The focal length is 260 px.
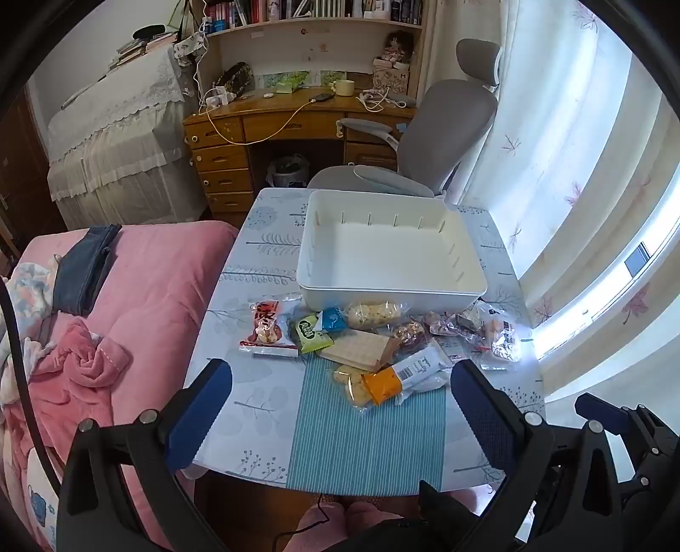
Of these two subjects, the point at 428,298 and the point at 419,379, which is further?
the point at 428,298

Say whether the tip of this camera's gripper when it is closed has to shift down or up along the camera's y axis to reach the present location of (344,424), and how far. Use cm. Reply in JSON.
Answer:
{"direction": "down", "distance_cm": 16.8}

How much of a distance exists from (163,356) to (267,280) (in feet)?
1.131

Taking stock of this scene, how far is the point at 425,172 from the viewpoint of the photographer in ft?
2.613

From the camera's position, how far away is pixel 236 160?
1181 mm

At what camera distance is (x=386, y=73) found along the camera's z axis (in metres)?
1.068

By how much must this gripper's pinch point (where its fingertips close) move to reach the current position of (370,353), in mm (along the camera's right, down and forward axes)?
(45, 58, 232)

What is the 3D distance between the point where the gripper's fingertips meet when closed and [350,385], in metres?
0.252

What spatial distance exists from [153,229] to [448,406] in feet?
3.360

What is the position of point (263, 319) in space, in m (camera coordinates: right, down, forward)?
(-0.114, 0.047, 0.383)

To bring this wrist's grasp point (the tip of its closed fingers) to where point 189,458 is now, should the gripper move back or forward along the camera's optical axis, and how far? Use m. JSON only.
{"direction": "back", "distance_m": 0.064}

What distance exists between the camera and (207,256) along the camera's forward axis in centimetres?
69.7

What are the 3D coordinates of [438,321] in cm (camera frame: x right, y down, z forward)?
(15.7, 5.3, 39.0)

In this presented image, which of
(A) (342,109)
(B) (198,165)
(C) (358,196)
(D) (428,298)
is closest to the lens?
(D) (428,298)

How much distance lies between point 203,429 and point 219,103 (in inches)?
61.07

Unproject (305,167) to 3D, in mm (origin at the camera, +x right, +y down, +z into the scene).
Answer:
(-213, -761, 1530)

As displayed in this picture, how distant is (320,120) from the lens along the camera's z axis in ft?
3.278

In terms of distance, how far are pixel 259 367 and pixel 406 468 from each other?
279 millimetres

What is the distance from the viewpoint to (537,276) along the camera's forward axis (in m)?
0.433

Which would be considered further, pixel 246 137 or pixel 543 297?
pixel 246 137

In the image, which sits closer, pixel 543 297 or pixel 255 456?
pixel 255 456

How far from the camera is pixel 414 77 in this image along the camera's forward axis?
1.051 meters

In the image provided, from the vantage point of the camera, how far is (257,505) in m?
0.718

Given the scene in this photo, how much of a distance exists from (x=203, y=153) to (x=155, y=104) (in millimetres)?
451

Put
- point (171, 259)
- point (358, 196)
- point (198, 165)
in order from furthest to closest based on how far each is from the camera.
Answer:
point (198, 165) > point (171, 259) > point (358, 196)

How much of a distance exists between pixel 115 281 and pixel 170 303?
0.304m

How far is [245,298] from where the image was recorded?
1.536ft
